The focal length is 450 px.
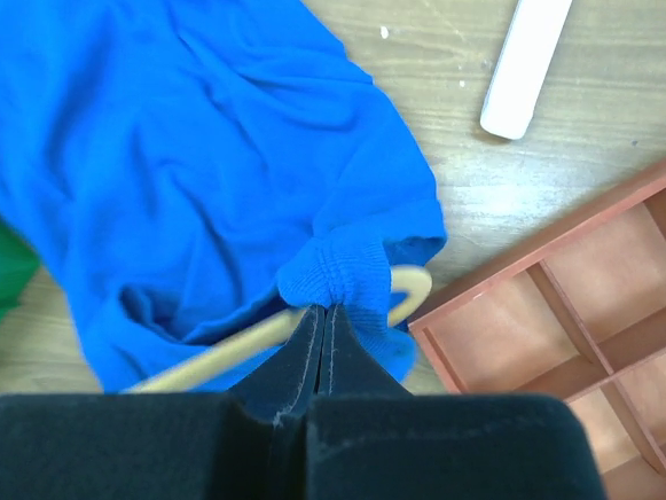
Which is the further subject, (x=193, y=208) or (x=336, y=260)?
(x=193, y=208)

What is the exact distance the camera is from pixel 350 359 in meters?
0.096

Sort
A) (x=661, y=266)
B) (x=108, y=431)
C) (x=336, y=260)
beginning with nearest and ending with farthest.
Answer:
(x=108, y=431) < (x=336, y=260) < (x=661, y=266)

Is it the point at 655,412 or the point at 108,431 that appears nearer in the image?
the point at 108,431

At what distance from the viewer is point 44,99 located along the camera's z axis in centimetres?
32.6

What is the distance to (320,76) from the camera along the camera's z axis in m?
0.307

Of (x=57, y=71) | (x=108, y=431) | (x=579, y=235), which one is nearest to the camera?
(x=108, y=431)

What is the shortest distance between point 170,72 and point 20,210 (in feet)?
0.504

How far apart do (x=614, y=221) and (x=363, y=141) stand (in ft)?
0.583

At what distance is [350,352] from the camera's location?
10.0 centimetres

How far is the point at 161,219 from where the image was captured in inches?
13.13

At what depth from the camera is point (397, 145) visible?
29.6 centimetres

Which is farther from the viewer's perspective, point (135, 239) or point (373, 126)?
point (135, 239)

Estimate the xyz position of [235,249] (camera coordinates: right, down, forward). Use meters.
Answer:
(-0.070, 0.000, 0.326)

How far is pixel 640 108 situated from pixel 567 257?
10.9cm

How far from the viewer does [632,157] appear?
0.295 metres

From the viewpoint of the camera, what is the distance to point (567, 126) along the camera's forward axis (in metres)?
0.300

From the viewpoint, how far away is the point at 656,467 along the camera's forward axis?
28.0 centimetres

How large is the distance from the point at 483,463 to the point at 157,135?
1.128ft

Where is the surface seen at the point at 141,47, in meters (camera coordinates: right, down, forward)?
(-0.140, -0.148, 0.332)

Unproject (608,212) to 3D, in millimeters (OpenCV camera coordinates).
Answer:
(160, -22, 256)

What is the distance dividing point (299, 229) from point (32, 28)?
0.244 metres

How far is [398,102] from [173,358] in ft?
0.768
